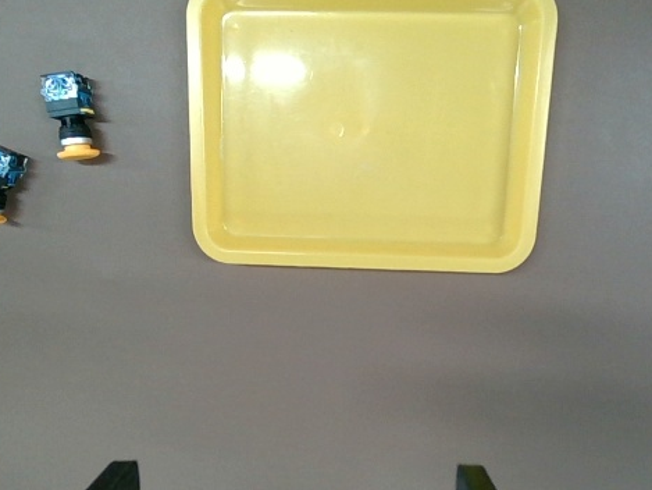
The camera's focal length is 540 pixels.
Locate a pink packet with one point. I can't see the pink packet here.
